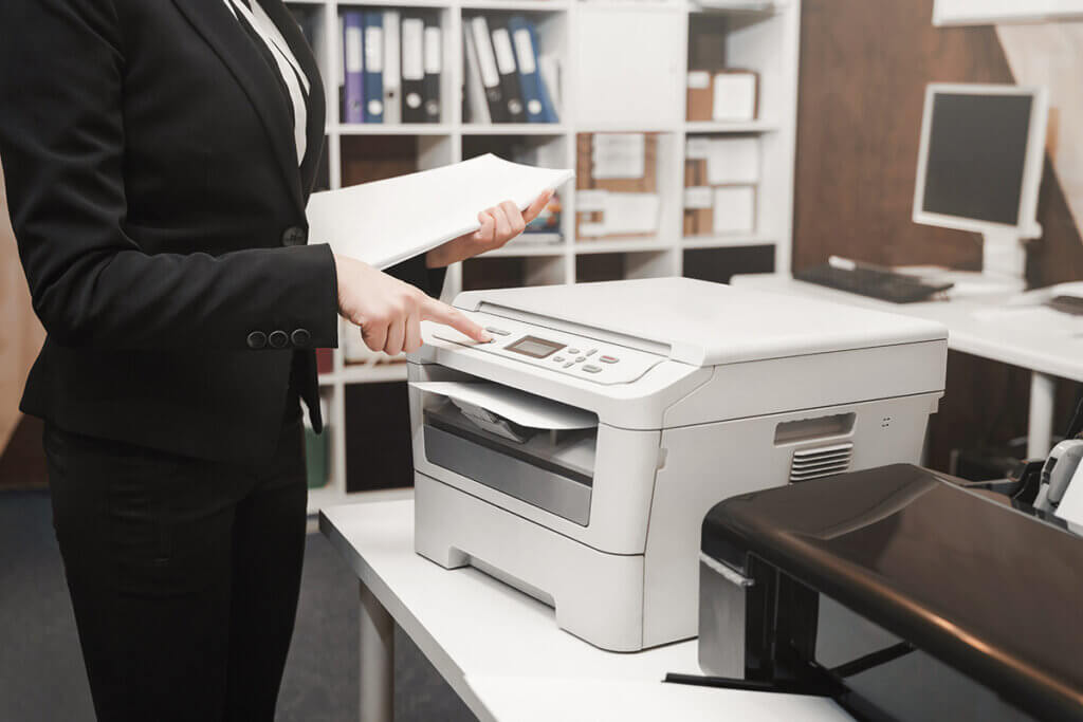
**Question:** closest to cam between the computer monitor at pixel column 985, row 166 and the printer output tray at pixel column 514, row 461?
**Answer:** The printer output tray is the nearer one.

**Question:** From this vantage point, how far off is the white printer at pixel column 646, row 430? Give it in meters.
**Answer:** The camera is 1.461 meters from the white printer at pixel column 646, row 430.

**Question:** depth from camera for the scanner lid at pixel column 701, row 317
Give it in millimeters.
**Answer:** Approximately 1610 millimeters.

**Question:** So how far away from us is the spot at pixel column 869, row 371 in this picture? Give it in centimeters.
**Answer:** Roughly 157.9 centimeters from the viewpoint.

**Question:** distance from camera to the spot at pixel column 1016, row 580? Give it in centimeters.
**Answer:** I'd say 125.9 centimeters.

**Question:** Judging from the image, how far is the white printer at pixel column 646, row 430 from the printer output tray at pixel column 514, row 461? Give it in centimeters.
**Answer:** Looks like 18.5 centimeters.

